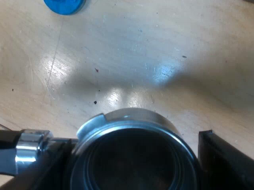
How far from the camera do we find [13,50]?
1.017ft

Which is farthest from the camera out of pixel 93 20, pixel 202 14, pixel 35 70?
pixel 35 70

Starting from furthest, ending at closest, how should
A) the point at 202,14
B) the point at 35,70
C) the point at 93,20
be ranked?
the point at 35,70 > the point at 93,20 > the point at 202,14

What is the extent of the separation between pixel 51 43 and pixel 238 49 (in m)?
0.21

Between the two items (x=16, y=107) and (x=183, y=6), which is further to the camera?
(x=16, y=107)

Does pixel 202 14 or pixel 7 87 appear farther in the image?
pixel 7 87

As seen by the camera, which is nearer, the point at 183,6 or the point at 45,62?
the point at 183,6

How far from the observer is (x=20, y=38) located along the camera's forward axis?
0.30 metres

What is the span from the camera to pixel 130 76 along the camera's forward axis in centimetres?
27.5

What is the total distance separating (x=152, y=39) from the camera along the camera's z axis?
0.860 feet

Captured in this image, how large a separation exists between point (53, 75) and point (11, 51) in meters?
0.07

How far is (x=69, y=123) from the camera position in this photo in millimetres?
306

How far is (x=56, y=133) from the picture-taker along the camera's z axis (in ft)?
1.02

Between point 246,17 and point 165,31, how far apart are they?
78mm

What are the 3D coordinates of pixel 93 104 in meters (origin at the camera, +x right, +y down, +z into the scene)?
(-0.044, 0.006, 0.293)

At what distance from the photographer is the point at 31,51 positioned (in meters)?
0.30

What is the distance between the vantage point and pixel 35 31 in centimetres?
29.8

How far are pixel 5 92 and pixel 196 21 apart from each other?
0.25m

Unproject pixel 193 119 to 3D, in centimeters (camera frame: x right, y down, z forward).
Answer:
(6.8, 2.2, 26.4)

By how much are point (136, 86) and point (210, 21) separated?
101mm

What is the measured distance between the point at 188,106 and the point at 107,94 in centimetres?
9.3

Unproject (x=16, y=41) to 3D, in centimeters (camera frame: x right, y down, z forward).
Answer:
(-14.3, -7.3, 30.7)

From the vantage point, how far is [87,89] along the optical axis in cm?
29.2
